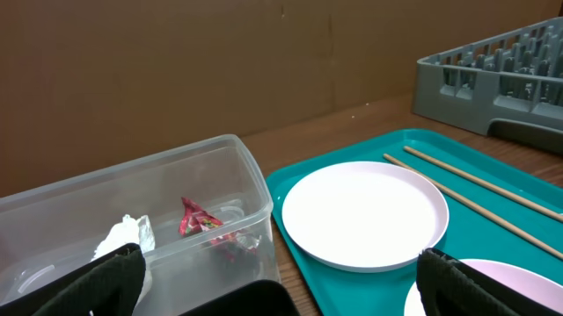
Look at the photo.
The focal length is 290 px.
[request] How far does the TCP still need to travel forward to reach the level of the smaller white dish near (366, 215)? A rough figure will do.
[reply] About 207 millimetres, forward only.
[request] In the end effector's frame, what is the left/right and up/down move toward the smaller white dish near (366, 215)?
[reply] Shift 101 millimetres right and 139 millimetres down.
